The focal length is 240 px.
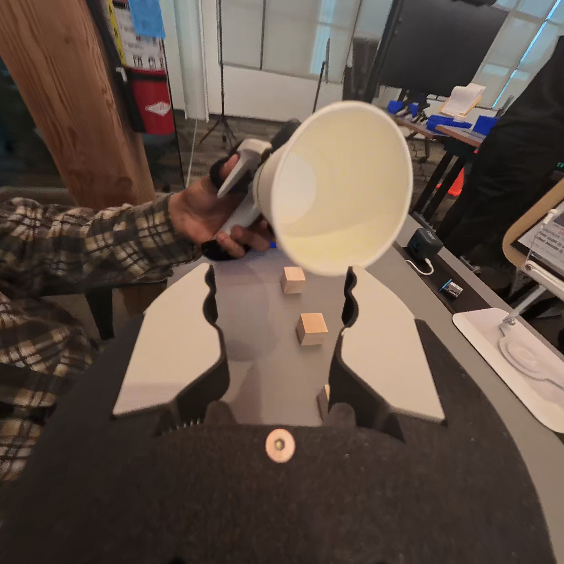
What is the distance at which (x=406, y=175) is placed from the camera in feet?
0.450

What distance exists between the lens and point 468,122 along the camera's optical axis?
6.722 feet

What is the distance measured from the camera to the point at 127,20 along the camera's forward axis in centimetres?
47.8

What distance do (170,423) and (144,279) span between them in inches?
17.01

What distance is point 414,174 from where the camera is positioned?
12.019ft

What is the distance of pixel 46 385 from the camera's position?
29.7 centimetres

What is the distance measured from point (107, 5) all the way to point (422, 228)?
0.843 metres

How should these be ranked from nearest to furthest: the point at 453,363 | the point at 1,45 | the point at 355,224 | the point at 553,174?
the point at 453,363, the point at 355,224, the point at 1,45, the point at 553,174

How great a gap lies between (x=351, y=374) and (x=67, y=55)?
76.9cm

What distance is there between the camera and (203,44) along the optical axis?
3449mm

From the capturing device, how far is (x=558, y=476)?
12.63 inches

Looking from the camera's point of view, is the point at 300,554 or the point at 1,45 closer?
the point at 300,554

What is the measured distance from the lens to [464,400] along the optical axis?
62 mm

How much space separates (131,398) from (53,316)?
0.410 metres

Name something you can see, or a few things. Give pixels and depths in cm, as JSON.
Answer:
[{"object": "red fire extinguisher", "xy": [152, 100], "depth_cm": 58.2}, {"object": "wooden post", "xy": [70, 100], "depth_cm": 51.9}]

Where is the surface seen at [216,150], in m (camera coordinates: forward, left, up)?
(3.102, 0.865, 1.720)

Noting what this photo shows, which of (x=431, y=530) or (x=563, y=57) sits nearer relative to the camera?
(x=431, y=530)

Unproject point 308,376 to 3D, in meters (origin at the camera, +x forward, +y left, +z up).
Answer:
(0.367, -0.042, -0.147)
